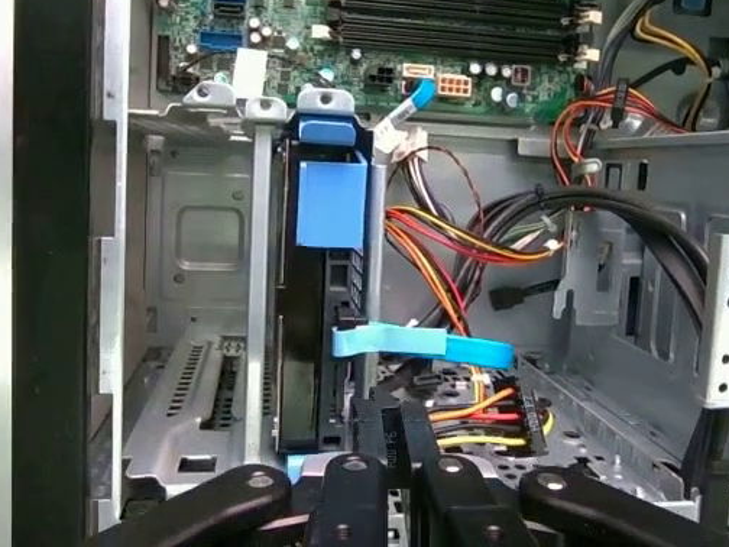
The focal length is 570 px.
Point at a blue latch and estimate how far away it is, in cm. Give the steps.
Position in the image: (431, 343)
Edge pixels: (332, 337), (513, 351)
Size in the image = √((513 − 332)² + (351 − 337)²) = 182 px
True size ≈ 5.8 cm
Depth = focal length × true size ÷ size in the image = 570 × 5.8 ÷ 182 = 18.2 cm
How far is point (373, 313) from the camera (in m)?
0.188
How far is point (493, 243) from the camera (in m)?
0.275
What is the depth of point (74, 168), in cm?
14.8
